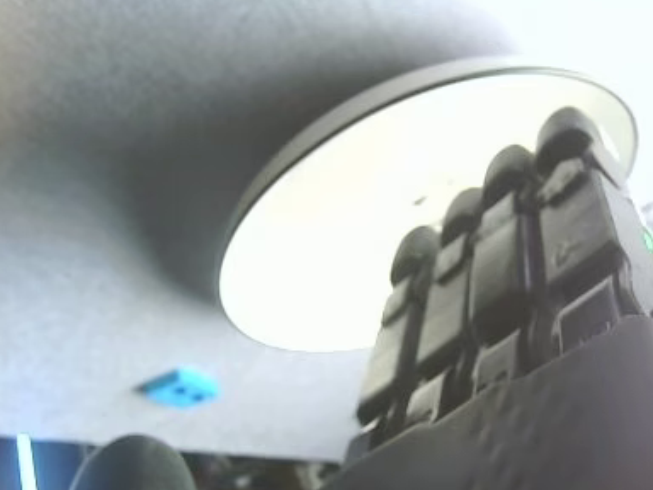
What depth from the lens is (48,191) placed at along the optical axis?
0.642 feet

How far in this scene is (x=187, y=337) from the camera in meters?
0.304

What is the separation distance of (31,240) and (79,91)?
0.068m

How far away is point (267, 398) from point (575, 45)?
31.6 cm

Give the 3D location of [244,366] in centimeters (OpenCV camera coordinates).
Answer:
(-5.2, 7.7, 35.9)

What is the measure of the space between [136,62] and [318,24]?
51 mm

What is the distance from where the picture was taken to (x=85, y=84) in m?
0.169

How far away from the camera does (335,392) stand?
0.462 m

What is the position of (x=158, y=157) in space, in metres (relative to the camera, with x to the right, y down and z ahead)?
(-0.053, -0.027, 0.197)

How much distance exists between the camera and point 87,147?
0.611 ft

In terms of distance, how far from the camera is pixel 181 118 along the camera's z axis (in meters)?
0.186

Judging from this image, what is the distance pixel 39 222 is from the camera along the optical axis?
0.676 feet

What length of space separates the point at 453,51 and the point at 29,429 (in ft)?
1.007

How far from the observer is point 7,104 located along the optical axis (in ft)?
0.548

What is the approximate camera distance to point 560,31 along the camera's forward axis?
0.202 m

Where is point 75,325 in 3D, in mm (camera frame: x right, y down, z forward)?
(-110, 37, 264)

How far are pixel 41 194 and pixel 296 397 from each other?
0.931ft

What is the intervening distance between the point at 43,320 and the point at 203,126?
4.79 inches
